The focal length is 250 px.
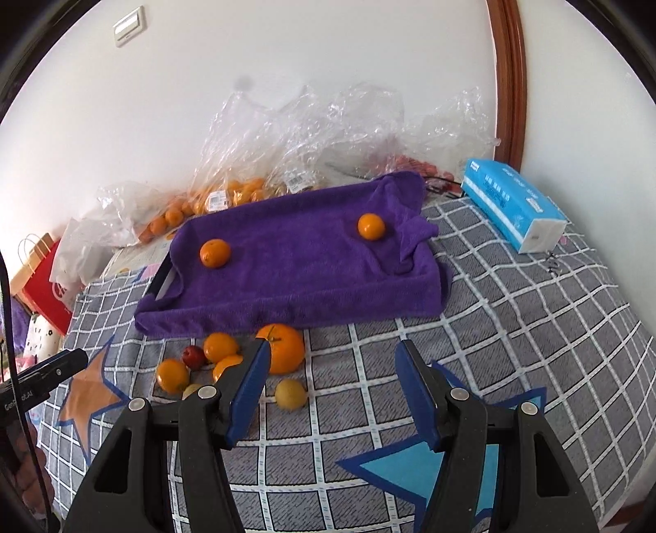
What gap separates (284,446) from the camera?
0.499 ft

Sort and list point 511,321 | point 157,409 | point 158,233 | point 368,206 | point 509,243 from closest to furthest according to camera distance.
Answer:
point 157,409 < point 511,321 < point 509,243 < point 368,206 < point 158,233

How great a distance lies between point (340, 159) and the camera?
358mm

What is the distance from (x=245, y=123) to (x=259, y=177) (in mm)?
109

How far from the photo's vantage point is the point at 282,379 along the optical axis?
194 mm

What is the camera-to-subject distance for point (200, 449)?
1.89 inches

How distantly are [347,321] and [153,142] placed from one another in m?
0.563

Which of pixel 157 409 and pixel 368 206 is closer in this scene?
pixel 157 409

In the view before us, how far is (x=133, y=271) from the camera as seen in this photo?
350 millimetres

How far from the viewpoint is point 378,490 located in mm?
120

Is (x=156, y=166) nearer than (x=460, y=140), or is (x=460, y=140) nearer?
(x=460, y=140)

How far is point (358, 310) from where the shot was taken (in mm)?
217

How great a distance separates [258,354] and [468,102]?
19.79 inches

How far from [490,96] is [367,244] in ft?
1.627

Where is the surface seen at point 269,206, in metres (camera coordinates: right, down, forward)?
(-0.094, -0.108, 0.358)

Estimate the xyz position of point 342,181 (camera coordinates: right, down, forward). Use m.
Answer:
(0.015, -0.156, 0.383)

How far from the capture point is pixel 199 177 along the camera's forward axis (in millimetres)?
410
